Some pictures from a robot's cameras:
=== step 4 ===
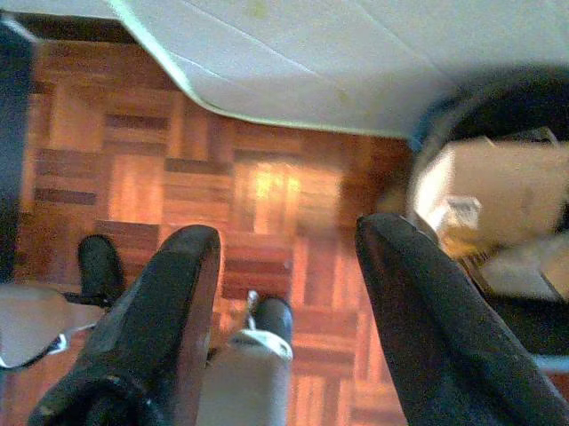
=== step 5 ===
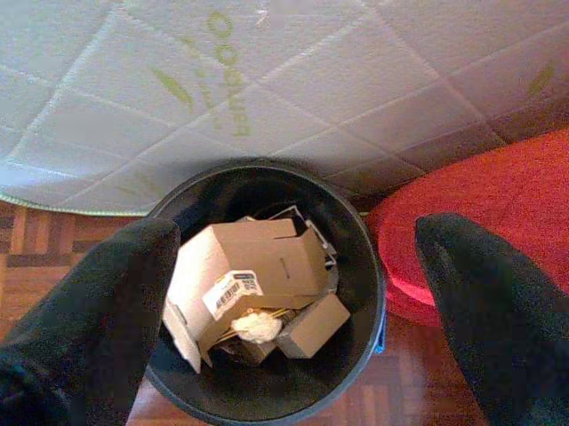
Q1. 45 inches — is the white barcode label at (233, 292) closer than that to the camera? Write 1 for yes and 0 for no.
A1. 1

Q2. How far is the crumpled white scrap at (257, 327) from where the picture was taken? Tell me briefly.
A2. Maybe 21.2 inches.

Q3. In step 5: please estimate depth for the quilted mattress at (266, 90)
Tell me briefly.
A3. Looks like 10.9 inches.

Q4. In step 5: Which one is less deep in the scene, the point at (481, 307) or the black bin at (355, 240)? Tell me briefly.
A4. Should be the point at (481, 307).

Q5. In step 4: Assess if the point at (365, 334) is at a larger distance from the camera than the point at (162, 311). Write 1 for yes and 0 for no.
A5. 1

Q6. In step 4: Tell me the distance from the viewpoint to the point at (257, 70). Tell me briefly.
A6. 17.6 inches, roughly.

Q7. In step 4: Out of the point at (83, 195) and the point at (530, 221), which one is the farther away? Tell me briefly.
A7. The point at (83, 195), I'd say.

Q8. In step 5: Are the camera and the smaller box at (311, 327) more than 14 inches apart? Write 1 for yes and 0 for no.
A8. 1

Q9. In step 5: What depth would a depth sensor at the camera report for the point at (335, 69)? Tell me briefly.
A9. 10.0 inches or so.

